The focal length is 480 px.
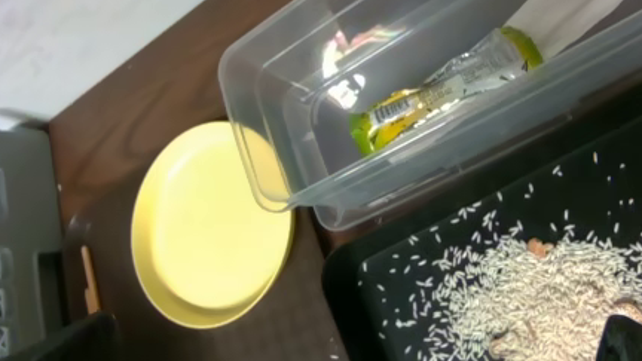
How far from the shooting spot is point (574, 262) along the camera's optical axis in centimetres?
30.3

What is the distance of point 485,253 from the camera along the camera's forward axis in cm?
33.3

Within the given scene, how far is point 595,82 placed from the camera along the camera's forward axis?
298mm

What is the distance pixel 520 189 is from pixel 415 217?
0.257ft

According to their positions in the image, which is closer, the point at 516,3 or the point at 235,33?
the point at 516,3

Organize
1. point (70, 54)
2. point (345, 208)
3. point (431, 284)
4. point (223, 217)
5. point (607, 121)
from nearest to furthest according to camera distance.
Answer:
point (607, 121)
point (431, 284)
point (345, 208)
point (223, 217)
point (70, 54)

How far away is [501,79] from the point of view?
0.307 meters

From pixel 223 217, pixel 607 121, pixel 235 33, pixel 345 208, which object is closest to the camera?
pixel 607 121

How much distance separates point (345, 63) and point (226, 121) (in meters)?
0.134

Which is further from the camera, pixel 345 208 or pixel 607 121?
pixel 345 208

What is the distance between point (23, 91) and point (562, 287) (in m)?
0.588

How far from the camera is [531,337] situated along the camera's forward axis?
0.308 m

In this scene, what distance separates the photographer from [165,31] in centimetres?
54.6

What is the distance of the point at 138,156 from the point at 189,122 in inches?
2.97

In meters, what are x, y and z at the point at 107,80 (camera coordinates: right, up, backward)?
(-0.249, 0.117, -0.583)

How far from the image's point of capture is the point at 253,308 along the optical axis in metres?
0.424

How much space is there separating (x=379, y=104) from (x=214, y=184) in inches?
7.81

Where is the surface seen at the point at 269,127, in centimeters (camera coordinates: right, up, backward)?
(-4.0, 4.3, -39.3)

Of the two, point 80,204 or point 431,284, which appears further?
point 80,204

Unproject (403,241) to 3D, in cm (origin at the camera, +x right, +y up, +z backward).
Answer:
(6.4, -4.7, -36.6)

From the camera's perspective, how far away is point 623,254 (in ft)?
0.950

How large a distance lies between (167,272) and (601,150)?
389mm

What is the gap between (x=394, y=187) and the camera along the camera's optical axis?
14.52 inches
